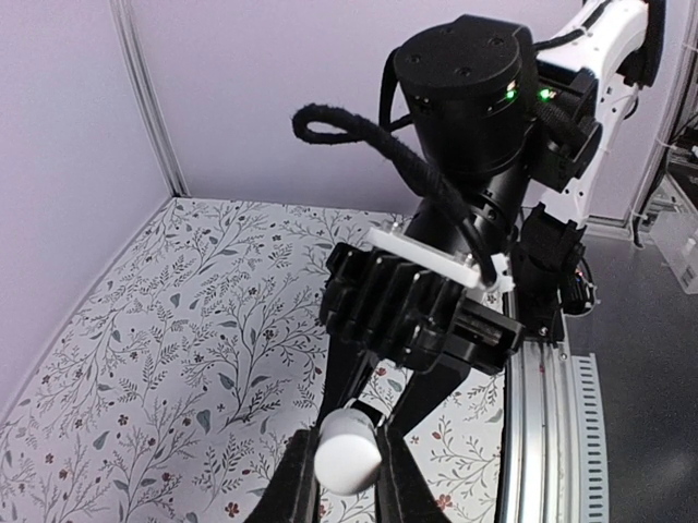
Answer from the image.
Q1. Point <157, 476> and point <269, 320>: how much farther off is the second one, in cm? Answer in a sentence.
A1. Depth-wise, point <269, 320> exceeds point <157, 476> by 17.0 centimetres.

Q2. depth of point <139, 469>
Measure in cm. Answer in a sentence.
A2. From where the picture was taken, point <139, 469> is about 35.8 centimetres away.

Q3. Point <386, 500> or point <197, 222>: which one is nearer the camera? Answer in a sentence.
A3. Of point <386, 500> and point <197, 222>, the one in front from the camera's view is point <386, 500>.

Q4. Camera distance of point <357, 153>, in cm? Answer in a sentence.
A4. The range from the camera to point <357, 153> is 68.4 centimetres.

